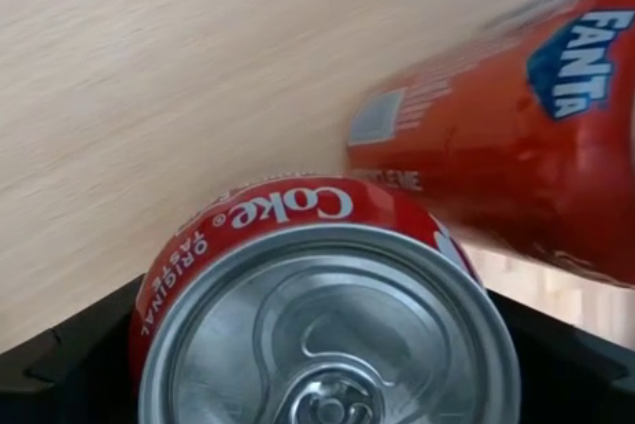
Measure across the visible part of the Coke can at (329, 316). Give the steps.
True span ≈ 6.0 cm
Edges: (133, 316), (501, 316)
Apparent span = 501 - 133 = 368 px
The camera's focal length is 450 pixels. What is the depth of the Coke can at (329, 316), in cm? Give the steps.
Depth = focal length * true span / apparent span = 450 * 6.0 / 368 = 7.3 cm
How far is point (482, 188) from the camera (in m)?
0.097
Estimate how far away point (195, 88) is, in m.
0.175
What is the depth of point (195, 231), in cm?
7.6
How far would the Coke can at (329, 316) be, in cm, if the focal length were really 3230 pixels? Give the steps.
Depth = focal length * true span / apparent span = 3230 * 6.0 / 368 = 52.7 cm
